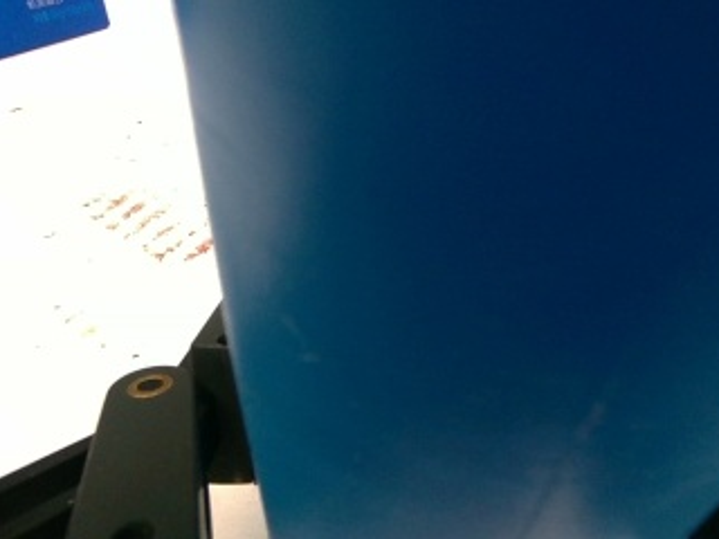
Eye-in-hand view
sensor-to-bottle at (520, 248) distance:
42 mm
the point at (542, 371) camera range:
50 mm
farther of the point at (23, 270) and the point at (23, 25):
the point at (23, 25)
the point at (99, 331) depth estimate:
179 mm
